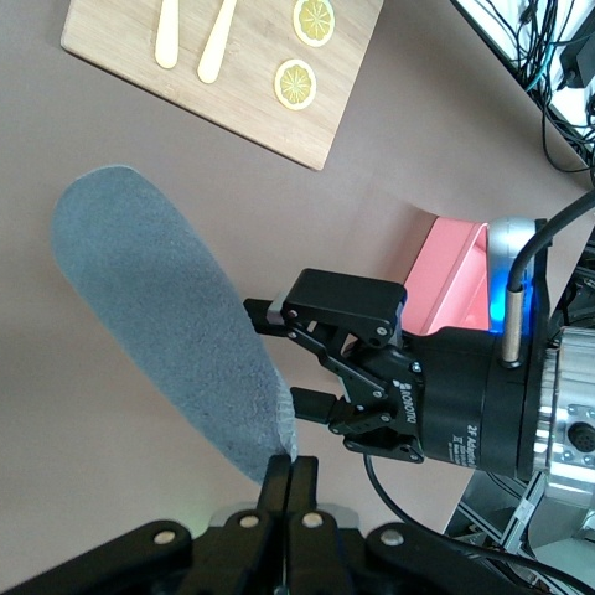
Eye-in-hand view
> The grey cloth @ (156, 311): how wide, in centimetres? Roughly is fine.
5 centimetres
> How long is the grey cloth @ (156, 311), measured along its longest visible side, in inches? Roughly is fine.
5 inches
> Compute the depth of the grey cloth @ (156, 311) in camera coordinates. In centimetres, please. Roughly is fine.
18 centimetres
